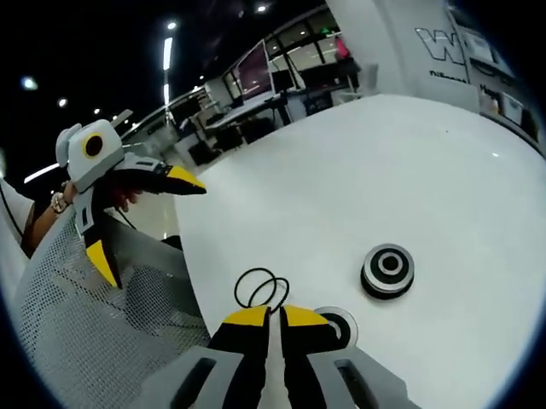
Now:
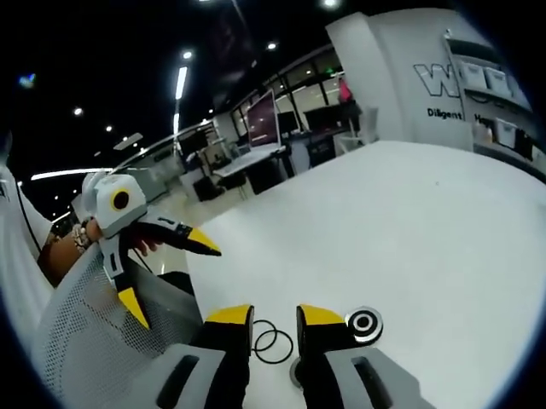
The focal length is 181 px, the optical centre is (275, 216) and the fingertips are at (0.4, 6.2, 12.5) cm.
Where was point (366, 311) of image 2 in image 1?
[394, 250]
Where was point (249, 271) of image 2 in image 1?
[243, 216]
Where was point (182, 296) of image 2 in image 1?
[168, 253]
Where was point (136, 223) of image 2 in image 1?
[113, 172]
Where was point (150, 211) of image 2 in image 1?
[128, 157]
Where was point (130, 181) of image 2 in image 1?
[105, 125]
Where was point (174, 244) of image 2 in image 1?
[153, 187]
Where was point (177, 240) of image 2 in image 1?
[155, 182]
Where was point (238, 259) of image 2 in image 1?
[231, 206]
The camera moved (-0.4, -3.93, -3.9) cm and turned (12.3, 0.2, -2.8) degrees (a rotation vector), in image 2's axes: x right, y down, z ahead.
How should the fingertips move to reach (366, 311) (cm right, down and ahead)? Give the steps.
In image 1: (394, 250)
Lens distortion: too large to triangulate
Estimated depth ≈ 15.1 cm
Right of the camera ≈ 9.4 cm
Down from the camera ≈ 9.9 cm
From the fingertips = (right, down, depth) - fingertips = (9.4, 9.9, 15.1) - (0.4, 6.2, 12.5) = (9.0, 3.7, 2.6) cm
Between the fingers? no
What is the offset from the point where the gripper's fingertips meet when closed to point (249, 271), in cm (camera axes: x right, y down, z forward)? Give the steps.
In image 1: (243, 216)
Lens distortion: too large to triangulate
Estimated depth ≈ 29.2 cm
Right of the camera ≈ -4.4 cm
Down from the camera ≈ 9.3 cm
From the fingertips = (right, down, depth) - fingertips = (-4.4, 9.3, 29.2) - (0.4, 6.2, 12.5) = (-4.8, 3.1, 16.7) cm
Between the fingers? no
